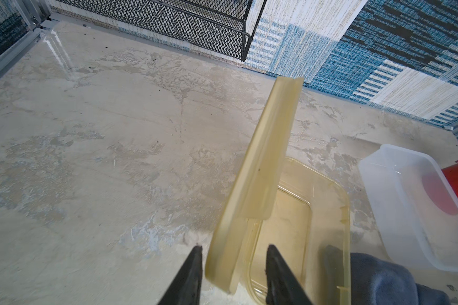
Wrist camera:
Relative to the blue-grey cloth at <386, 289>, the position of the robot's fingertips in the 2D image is higher.
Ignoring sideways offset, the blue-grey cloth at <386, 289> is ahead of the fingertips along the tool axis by 5 centimeters.
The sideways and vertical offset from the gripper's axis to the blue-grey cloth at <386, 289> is 17 centimeters right and 13 centimeters down.
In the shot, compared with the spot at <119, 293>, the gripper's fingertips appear higher.
